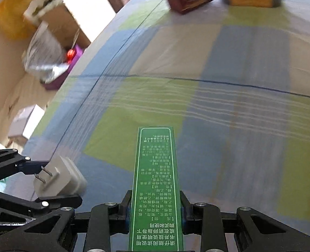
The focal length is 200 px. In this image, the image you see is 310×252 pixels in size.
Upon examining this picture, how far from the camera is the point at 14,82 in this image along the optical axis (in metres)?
1.378

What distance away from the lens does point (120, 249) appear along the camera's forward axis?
0.660 feet

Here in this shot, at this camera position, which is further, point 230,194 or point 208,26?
point 208,26

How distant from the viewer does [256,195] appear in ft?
0.626

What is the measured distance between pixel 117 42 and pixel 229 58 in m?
0.289

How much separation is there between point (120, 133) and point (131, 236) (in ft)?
0.740

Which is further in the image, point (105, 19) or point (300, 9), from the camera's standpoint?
point (105, 19)

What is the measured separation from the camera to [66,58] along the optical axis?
105.9 centimetres

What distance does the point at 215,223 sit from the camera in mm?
74

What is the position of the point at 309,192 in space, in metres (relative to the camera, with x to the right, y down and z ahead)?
(0.172, 0.067, 0.167)

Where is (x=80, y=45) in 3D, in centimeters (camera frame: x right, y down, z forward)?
(-45.9, -50.7, 113.4)

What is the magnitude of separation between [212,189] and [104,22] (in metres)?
1.350

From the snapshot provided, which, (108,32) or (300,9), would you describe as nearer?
(300,9)

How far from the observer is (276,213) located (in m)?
0.171

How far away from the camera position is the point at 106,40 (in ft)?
1.664

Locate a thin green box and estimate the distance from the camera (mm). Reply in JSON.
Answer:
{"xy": [157, 187], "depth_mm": 114}

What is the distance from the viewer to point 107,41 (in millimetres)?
500

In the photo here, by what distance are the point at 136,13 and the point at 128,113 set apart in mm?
391
